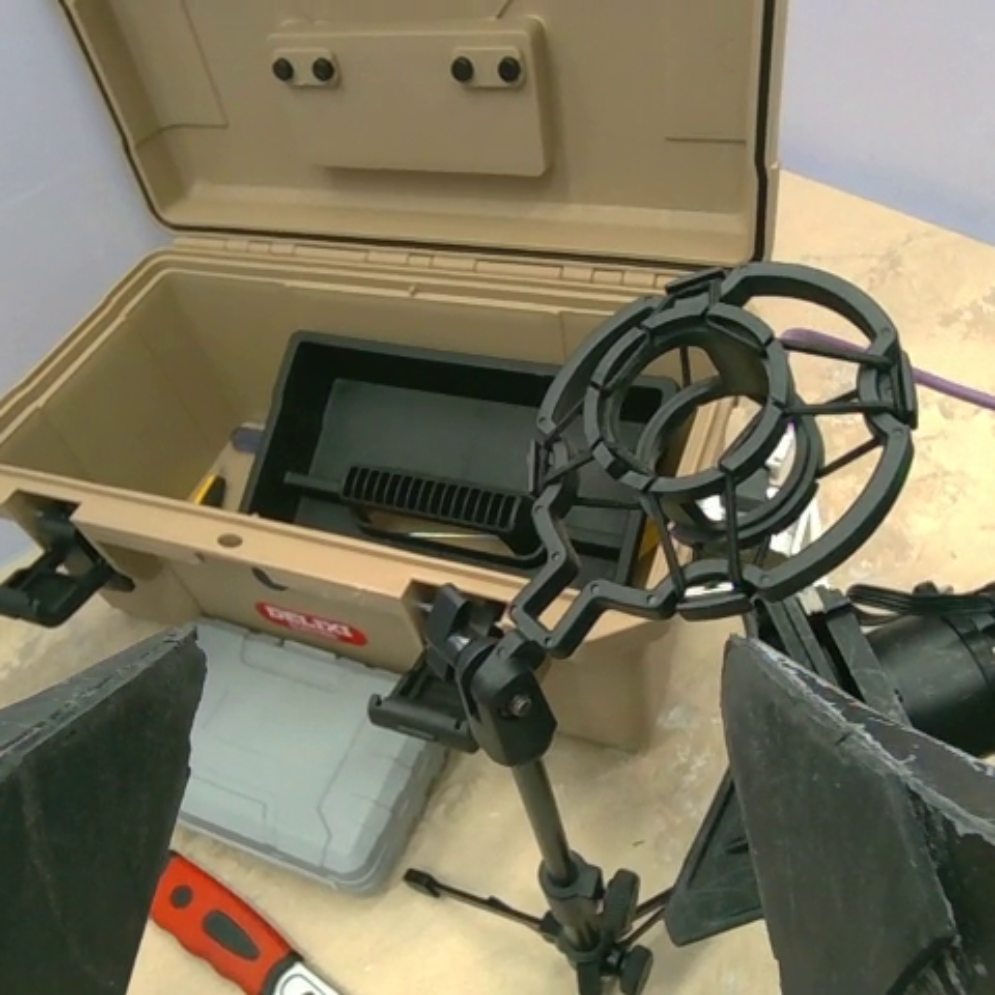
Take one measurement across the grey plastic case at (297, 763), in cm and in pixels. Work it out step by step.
Actual size ≈ 12.0 cm
Edges: (267, 856), (332, 655)
Size in pixels = √((332 - 267)² + (856 - 655)²) = 211 px
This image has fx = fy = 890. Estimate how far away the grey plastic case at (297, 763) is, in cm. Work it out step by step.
Depth = focal length × actual size / size in pixels = 890 × 12.0 / 211 = 50.6 cm
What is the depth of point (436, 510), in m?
0.565
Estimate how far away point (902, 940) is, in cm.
8.1
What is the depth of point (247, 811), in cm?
48.8
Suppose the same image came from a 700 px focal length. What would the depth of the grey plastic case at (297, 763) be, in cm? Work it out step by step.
Depth = focal length × actual size / size in pixels = 700 × 12.0 / 211 = 39.8 cm
